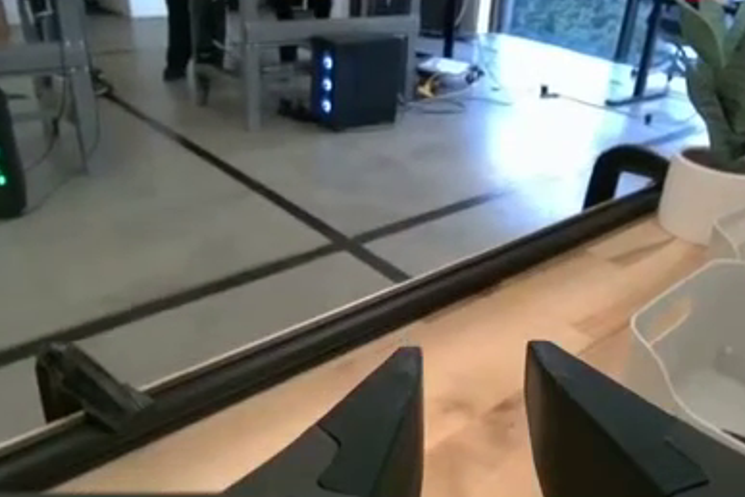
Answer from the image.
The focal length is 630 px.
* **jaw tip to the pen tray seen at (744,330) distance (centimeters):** 33.4
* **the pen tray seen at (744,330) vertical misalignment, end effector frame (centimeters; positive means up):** -11.4
